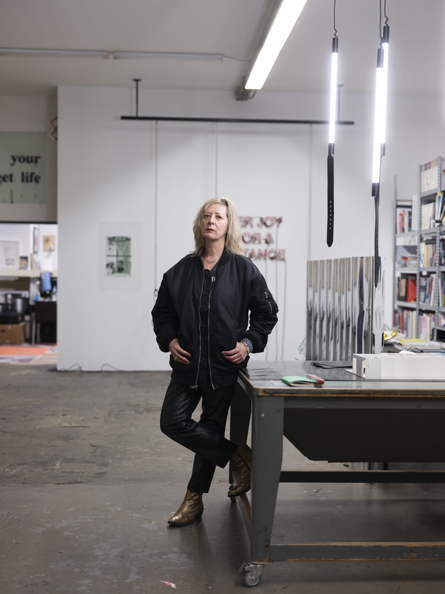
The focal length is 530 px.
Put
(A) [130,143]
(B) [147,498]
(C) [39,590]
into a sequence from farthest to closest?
(A) [130,143], (B) [147,498], (C) [39,590]

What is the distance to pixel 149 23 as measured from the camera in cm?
502

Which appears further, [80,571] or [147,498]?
[147,498]

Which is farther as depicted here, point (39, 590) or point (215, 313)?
point (215, 313)

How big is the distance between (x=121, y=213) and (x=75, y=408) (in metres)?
2.85

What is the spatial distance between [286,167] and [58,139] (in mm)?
2932

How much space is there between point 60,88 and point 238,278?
5.42m

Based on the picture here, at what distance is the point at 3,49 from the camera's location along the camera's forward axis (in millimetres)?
5578

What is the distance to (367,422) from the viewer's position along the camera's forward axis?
7.47 feet

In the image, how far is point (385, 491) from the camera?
304 centimetres

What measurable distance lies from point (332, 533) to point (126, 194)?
208 inches

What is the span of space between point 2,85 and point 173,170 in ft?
7.92

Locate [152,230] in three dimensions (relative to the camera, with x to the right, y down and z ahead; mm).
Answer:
(-906, -860, 6867)

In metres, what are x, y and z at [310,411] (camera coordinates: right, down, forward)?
(0.37, 0.48, 2.23)

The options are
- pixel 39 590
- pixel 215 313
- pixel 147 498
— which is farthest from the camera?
pixel 147 498

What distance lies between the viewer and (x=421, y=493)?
9.83 feet

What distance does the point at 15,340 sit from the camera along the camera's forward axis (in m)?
9.61

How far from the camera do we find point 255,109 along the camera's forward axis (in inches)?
271

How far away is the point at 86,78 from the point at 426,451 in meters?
5.88

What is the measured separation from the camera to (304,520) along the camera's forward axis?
2.62 m

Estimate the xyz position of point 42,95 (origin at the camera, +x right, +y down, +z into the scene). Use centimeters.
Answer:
(-241, -270, 711)

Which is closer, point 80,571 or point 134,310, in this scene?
point 80,571

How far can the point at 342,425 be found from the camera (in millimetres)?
2299
